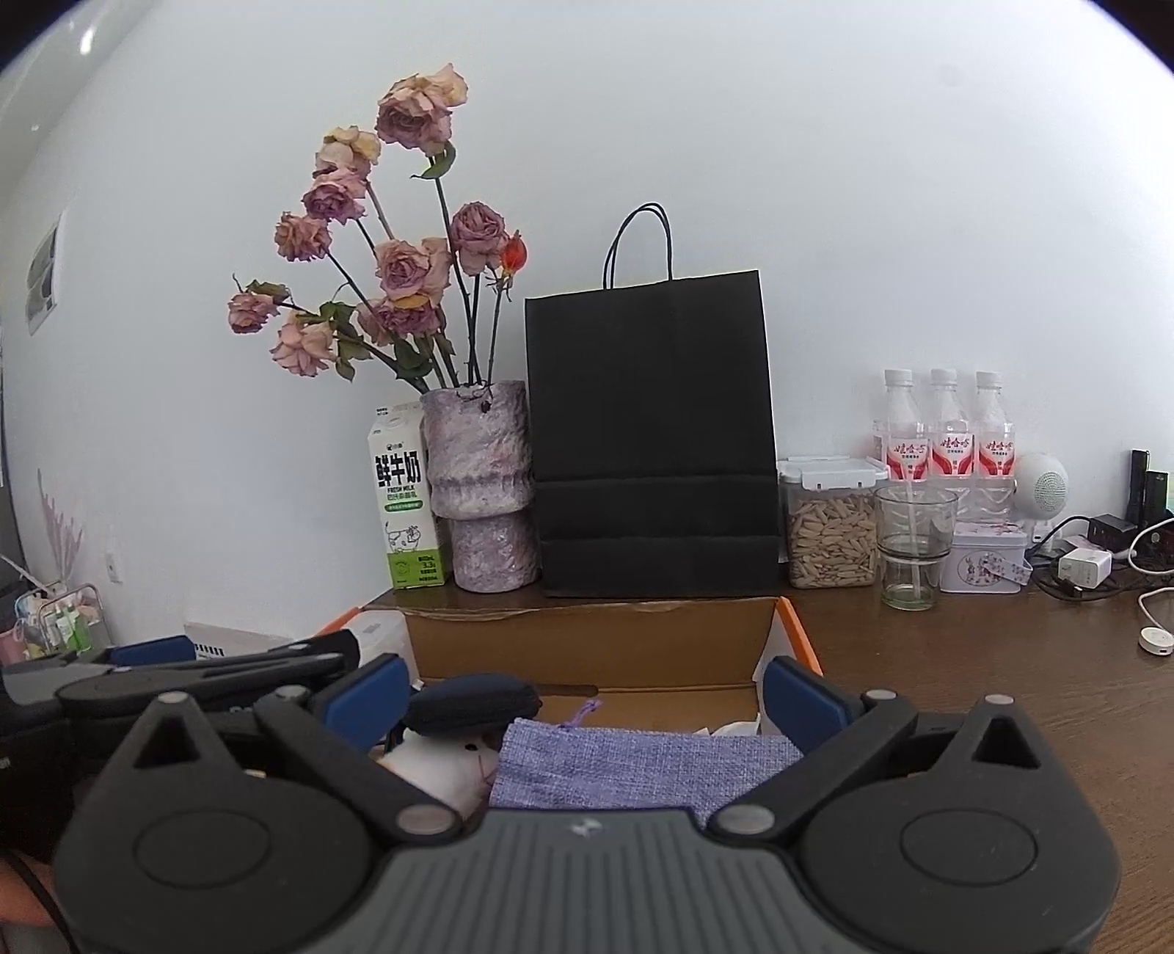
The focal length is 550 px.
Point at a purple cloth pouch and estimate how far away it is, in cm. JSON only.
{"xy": [548, 766], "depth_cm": 24.1}
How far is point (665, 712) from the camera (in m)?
0.361
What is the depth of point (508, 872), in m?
0.047
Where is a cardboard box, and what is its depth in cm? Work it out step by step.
Pixel: (413, 534)
Endpoints: (391, 408), (423, 586)
Size in the image = √((423 - 391)² + (586 - 408)²) = 181 px
Real size ≈ 23.2 cm
Depth = focal length · real size / size in the image = 550 · 23.2 / 181 = 70.5 cm
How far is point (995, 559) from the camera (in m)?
0.447
